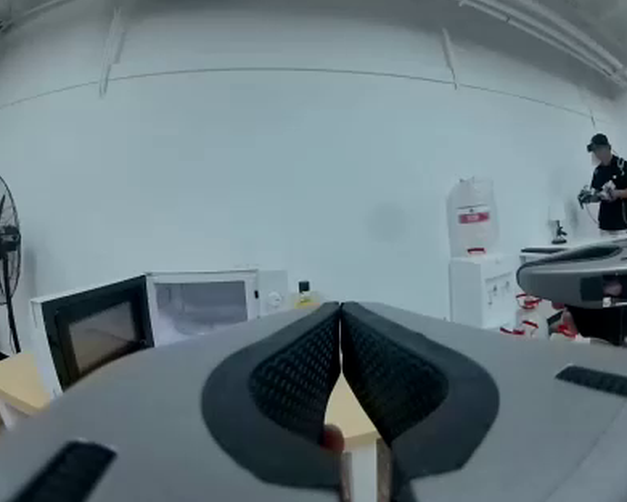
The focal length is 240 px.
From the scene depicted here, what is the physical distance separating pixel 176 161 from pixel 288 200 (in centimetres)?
69.1

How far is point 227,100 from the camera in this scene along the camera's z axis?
1231mm

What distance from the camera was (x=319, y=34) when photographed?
4.084ft

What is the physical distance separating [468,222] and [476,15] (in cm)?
226.6

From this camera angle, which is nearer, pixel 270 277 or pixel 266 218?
pixel 270 277

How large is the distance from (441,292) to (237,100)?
1.765 m

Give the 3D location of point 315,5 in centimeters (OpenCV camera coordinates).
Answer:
(-2.1, -178.9, 121.4)

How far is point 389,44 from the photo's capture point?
1.308 metres

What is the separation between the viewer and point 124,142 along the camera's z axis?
117.8cm

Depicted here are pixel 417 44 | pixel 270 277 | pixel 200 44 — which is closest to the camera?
pixel 270 277

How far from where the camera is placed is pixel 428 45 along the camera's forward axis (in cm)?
134.1

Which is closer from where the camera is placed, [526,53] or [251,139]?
[251,139]

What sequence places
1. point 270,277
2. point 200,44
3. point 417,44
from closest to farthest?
point 270,277 → point 200,44 → point 417,44

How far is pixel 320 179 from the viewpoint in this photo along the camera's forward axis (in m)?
1.340

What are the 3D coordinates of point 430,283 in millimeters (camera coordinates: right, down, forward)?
(730, 234, 1479)

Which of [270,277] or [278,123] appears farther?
[278,123]

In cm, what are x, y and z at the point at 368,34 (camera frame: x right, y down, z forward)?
(39.2, -155.9, 128.4)

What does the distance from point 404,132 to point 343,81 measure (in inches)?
21.07

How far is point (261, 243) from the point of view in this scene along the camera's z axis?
1.335 metres

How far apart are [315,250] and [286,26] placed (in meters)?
1.540

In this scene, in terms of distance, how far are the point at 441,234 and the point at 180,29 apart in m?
2.293

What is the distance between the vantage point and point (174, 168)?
123.6 centimetres

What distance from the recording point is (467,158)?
4.748 ft
